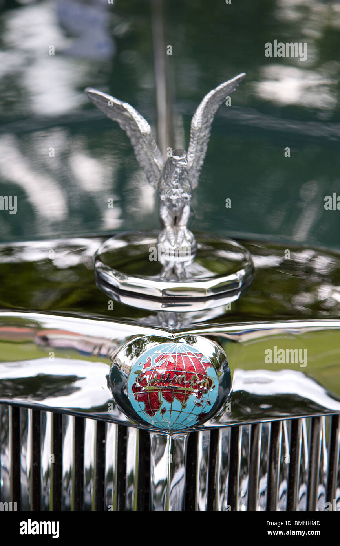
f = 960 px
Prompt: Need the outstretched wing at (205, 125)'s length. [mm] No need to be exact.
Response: 74 millimeters

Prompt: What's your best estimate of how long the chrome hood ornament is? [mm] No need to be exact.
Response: 127 millimeters

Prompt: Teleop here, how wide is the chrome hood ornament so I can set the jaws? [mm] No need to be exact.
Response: 86 millimeters

